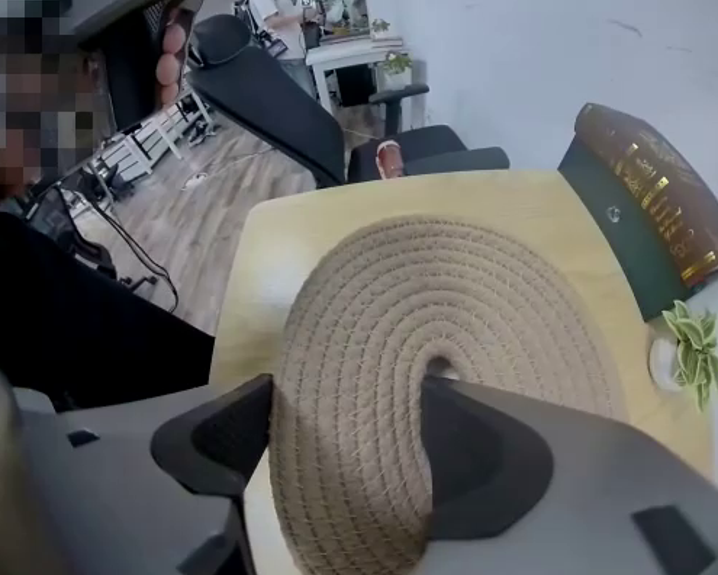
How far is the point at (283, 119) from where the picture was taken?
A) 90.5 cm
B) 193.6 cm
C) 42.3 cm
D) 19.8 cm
C)

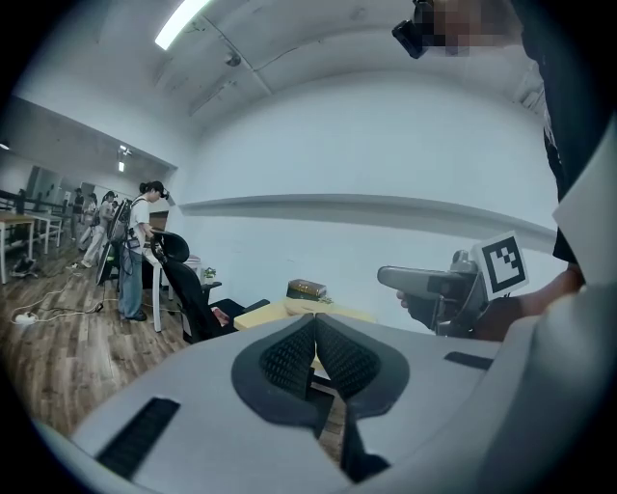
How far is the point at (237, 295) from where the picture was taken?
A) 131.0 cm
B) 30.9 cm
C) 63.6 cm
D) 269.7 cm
A)

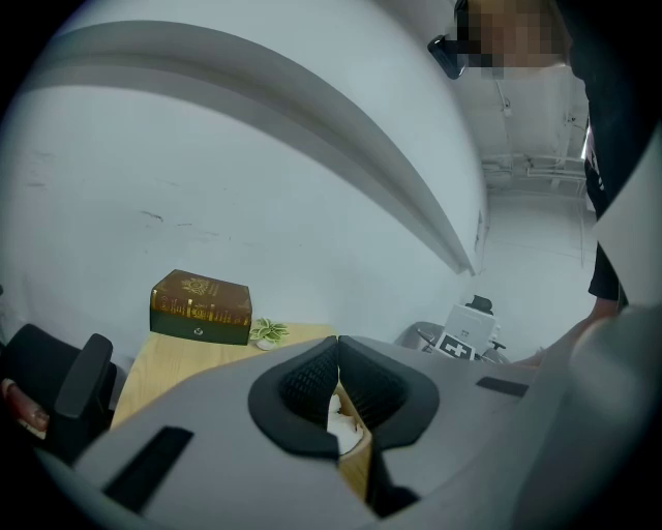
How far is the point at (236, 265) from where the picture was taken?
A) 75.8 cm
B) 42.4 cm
B)

